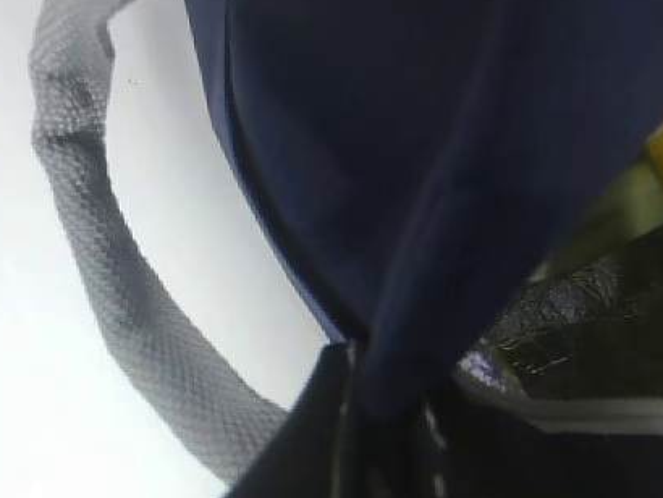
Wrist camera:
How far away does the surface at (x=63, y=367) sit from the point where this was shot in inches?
12.0
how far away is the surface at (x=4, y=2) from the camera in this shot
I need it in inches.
10.9
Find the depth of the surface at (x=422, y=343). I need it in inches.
4.4
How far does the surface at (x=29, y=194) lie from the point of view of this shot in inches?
11.4
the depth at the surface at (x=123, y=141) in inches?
11.5
